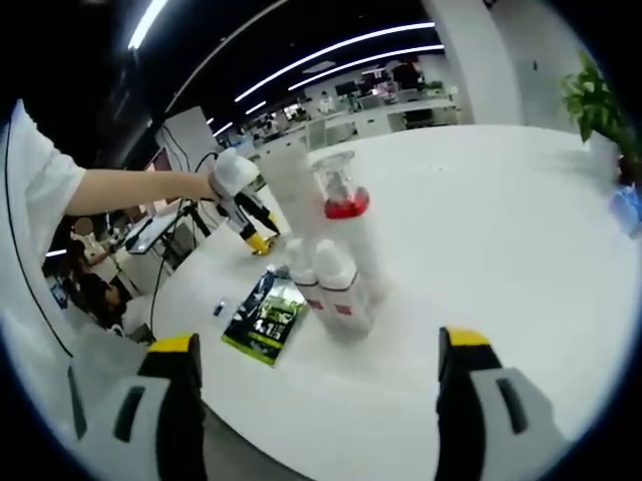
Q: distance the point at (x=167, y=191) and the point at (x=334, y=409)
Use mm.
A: Roughly 395 mm
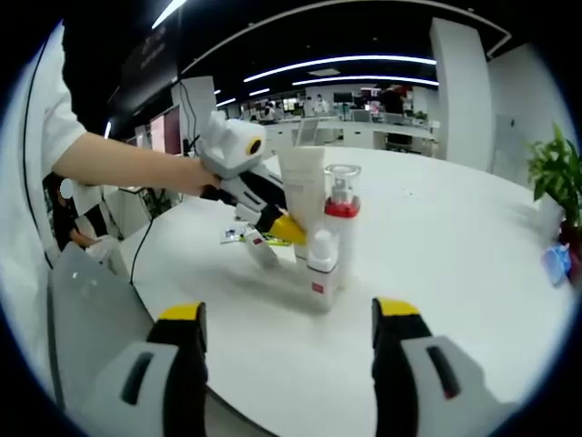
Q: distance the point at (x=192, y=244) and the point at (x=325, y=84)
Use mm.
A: Roughly 6017 mm
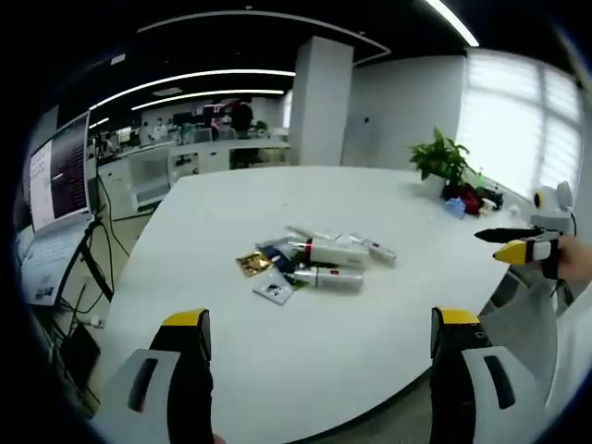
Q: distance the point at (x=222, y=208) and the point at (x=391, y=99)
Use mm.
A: Roughly 2991 mm
